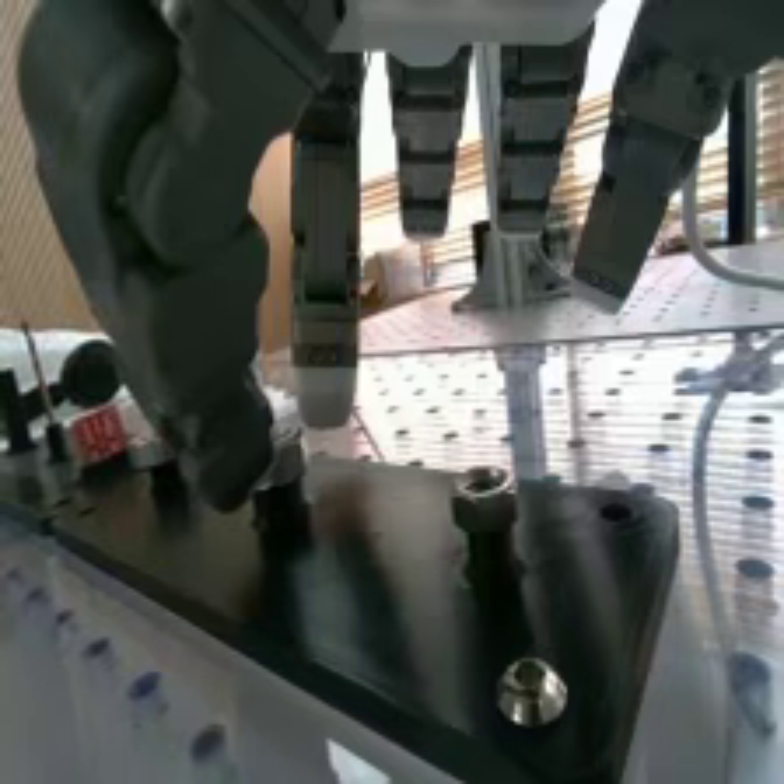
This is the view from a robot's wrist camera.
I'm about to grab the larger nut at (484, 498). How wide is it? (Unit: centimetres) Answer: 1.2 centimetres.
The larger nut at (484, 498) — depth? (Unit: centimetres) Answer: 9.0 centimetres.
